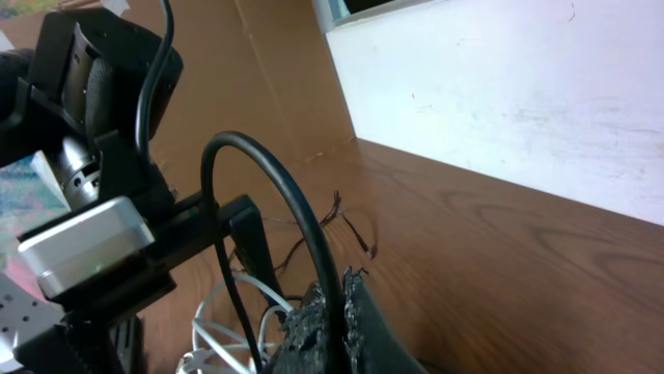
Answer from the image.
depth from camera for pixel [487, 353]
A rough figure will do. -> Roughly 0.39 m from the viewpoint.
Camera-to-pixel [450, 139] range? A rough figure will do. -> Approximately 0.75 m.
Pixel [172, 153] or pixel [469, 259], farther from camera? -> Pixel [172, 153] is deeper.
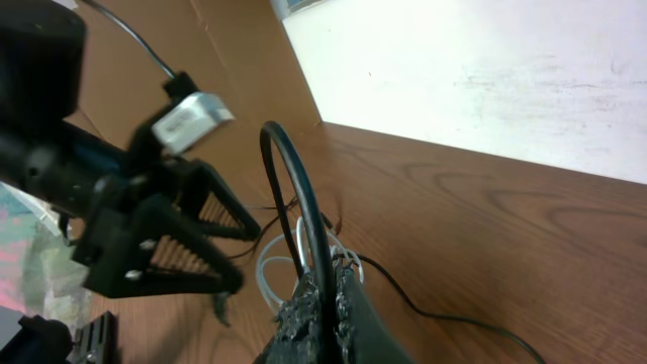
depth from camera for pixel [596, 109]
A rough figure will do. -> Roughly 0.43 m from the viewpoint.
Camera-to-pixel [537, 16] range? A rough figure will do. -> Approximately 0.43 m.
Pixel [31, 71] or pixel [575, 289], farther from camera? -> Pixel [575, 289] is deeper.
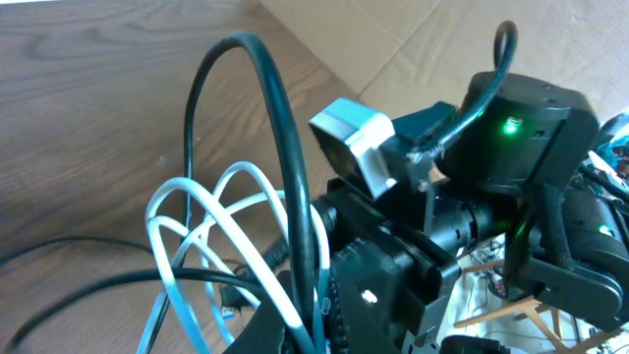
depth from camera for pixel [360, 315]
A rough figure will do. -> Roughly 0.07 m from the viewpoint.
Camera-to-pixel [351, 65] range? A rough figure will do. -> Approximately 0.84 m.
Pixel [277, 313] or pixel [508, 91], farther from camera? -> Pixel [508, 91] is deeper.
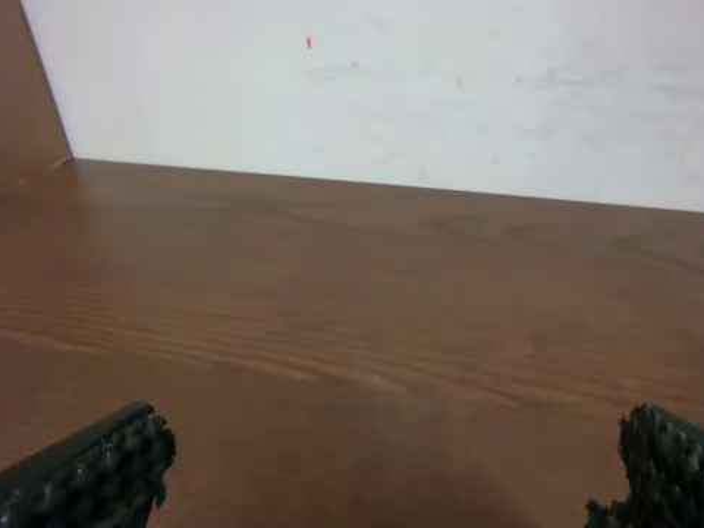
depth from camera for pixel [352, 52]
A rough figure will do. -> Roughly 0.54 m from the viewpoint.
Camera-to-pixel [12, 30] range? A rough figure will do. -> Approximately 0.61 m.
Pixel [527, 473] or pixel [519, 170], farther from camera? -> Pixel [519, 170] is deeper.
